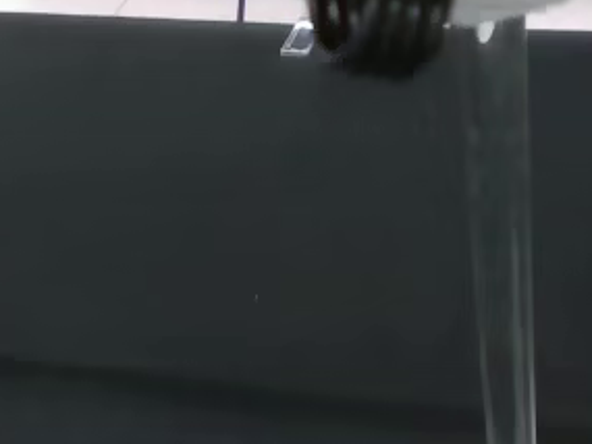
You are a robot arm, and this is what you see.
**What distance separates the surface at (472, 322) from the camera in centimeters? Reply in plain English.**
The camera sees the surface at (472, 322) at a depth of 56.3cm.

**What's the distance from my viewpoint to the surface at (445, 374) in centimeters? Reply in plain English.**
Along the camera's viewing axis, the surface at (445, 374) is 53.6cm out.

**The surface at (138, 162): more than 50cm from the lens or not? Reply YES or NO.**
YES.

**What's the distance from my viewpoint to the surface at (163, 96) in centimeters? Reply in plain English.**
Looking through the camera, the surface at (163, 96) is about 76.0cm away.

**Could you estimate how far the surface at (539, 36) is from the camera in centimeters? Reply in plain English.**
The camera sees the surface at (539, 36) at a depth of 77.6cm.

